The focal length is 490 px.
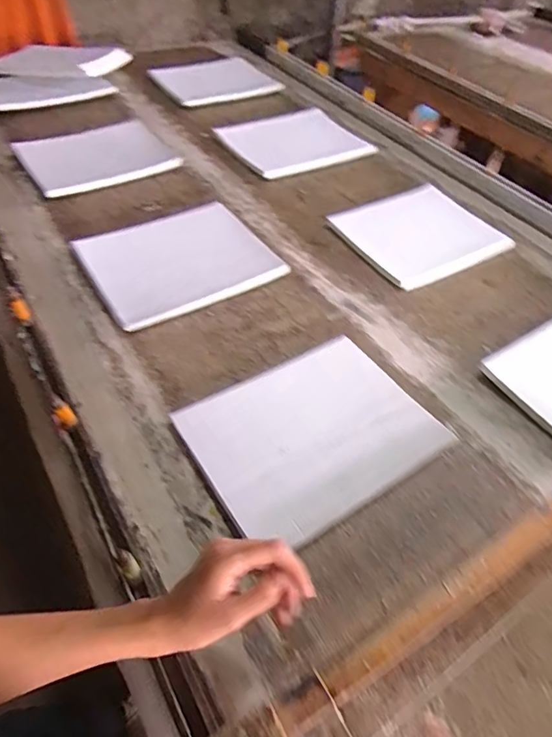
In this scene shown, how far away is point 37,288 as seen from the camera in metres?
0.729

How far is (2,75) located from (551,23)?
1977 millimetres

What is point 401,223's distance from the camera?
86.8 centimetres

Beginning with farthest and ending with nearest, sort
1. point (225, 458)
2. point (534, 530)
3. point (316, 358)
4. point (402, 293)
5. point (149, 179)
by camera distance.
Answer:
point (149, 179)
point (402, 293)
point (316, 358)
point (225, 458)
point (534, 530)

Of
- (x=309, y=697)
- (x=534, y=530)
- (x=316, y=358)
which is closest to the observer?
(x=309, y=697)

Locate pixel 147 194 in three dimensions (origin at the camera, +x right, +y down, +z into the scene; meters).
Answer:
(-0.242, -0.328, 0.924)

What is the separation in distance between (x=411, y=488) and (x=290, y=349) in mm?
247

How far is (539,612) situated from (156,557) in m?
0.371

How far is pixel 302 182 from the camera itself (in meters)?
0.989

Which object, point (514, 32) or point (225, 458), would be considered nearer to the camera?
point (225, 458)

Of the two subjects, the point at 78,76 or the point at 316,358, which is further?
the point at 78,76

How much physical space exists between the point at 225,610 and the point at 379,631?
0.484 ft

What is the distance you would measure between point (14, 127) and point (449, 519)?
1.145 meters

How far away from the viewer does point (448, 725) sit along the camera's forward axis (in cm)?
41.1

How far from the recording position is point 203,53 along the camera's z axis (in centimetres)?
130.2

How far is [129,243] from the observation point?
0.796 m

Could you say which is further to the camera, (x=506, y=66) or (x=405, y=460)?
(x=506, y=66)

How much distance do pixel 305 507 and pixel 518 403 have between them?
0.323m

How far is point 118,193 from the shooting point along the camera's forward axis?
0.924 metres

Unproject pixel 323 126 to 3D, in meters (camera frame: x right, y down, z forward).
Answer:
(0.107, -0.541, 1.103)

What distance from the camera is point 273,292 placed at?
75.2 centimetres

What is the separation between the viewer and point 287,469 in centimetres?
55.7

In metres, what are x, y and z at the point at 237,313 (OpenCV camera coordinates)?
(-0.056, -0.081, 0.721)
